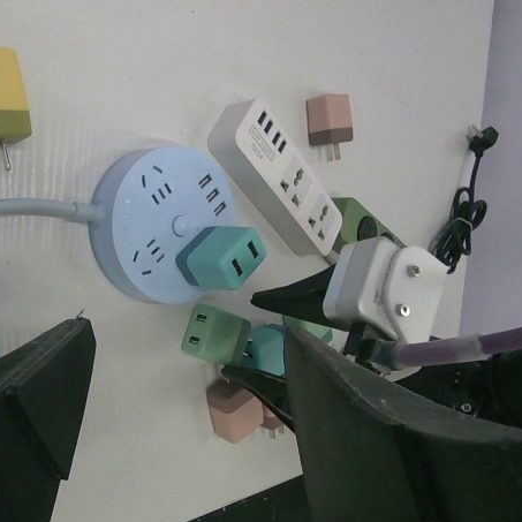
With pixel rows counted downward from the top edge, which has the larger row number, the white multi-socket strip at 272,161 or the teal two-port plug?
the teal two-port plug

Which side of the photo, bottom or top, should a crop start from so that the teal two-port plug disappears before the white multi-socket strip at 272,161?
bottom

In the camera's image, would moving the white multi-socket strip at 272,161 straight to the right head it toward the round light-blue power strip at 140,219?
no

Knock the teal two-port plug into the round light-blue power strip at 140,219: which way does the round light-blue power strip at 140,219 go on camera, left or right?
left

